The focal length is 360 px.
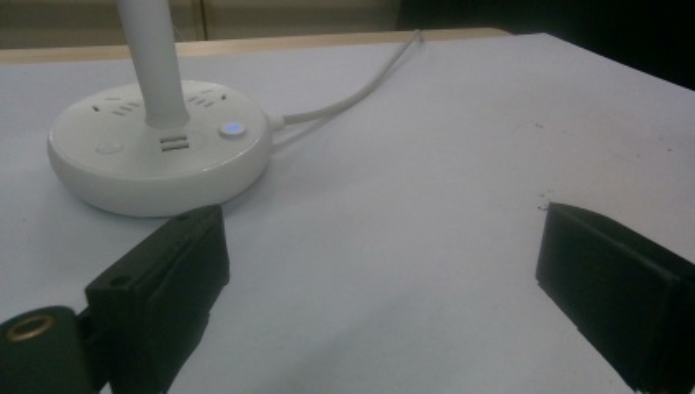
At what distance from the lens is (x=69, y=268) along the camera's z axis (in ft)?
0.53

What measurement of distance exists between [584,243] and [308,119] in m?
0.23

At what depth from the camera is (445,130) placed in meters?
0.31

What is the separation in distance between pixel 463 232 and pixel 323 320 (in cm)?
10.3

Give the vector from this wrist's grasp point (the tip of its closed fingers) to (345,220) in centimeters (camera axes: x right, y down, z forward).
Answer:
(-1.1, 0.6, 9.4)

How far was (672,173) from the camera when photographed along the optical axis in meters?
0.30

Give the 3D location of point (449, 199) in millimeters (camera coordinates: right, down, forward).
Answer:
(68, 1, 236)

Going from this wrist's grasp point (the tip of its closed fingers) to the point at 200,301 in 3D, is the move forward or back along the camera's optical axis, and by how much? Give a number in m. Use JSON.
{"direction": "back", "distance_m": 0.037}

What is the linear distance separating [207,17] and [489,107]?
1303 millimetres

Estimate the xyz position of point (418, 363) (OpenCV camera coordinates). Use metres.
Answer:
(0.030, 0.070, 0.149)

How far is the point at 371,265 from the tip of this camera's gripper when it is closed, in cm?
7.7

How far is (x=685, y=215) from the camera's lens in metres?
0.26

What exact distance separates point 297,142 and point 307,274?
0.12m

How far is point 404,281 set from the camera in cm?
18.0

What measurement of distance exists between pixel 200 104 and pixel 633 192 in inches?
12.65

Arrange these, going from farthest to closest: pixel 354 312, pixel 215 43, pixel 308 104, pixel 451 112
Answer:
1. pixel 215 43
2. pixel 451 112
3. pixel 308 104
4. pixel 354 312

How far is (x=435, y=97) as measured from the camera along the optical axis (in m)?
0.35

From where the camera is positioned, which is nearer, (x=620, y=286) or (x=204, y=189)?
(x=620, y=286)

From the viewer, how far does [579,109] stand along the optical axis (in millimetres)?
384

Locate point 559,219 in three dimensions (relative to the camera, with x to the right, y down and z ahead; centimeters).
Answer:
(4.6, 0.5, 7.7)

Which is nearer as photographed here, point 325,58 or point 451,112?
point 451,112

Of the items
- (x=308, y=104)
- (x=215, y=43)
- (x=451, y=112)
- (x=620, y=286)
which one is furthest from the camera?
(x=215, y=43)

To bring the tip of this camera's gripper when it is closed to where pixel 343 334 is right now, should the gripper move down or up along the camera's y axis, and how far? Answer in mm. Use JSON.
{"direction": "down", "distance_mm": 52}

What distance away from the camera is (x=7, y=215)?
179 millimetres

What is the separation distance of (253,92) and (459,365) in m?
0.26

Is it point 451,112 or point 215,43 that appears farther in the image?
point 215,43

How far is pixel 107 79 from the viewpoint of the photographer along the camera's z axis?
29.6 centimetres
